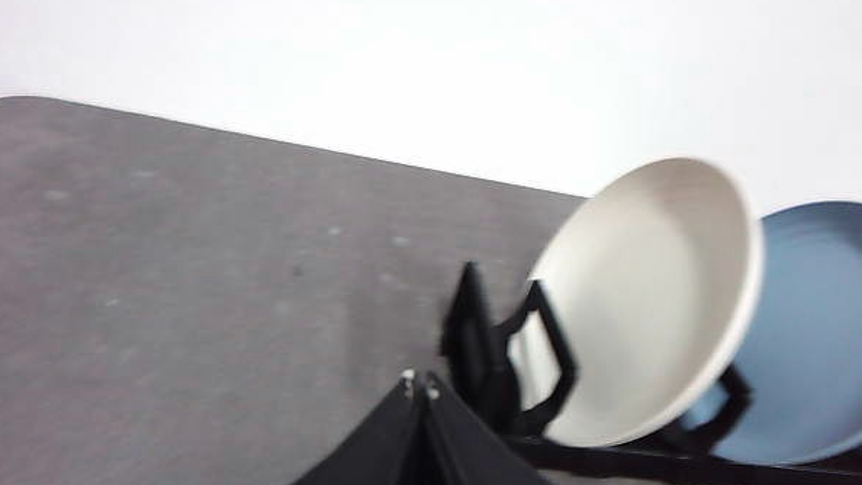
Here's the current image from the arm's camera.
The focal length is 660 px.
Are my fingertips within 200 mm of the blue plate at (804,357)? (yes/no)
No.
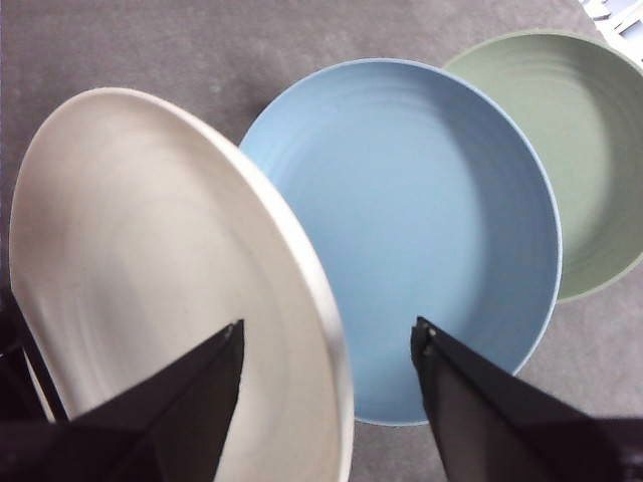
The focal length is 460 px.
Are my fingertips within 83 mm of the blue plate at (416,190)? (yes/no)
No.
